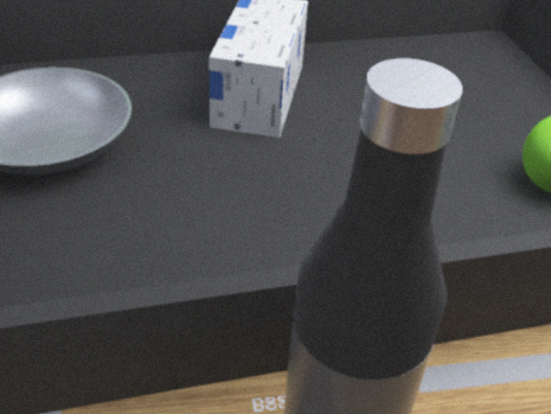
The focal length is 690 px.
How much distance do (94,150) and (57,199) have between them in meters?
0.046

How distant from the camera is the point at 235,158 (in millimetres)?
561

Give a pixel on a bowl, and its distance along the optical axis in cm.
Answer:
(39, 120), 58.0 cm

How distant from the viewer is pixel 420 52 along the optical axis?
71.4 centimetres

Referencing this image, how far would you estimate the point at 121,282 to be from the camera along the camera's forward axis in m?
0.453

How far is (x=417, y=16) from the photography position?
727 mm

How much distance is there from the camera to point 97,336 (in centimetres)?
35.1

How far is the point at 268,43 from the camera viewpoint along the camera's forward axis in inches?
22.38

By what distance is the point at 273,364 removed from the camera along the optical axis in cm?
40.4

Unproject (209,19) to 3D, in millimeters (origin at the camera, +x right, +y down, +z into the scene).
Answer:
(-64, -182, 673)

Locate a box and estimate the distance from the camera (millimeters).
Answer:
[257, 64], 544 millimeters

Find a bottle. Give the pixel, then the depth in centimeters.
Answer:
[371, 291], 25.0 centimeters

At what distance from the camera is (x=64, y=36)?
0.649m

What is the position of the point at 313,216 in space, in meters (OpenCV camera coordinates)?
(0.028, 0.007, 0.513)

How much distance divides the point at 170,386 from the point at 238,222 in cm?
14.6

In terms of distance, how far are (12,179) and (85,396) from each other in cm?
21.4
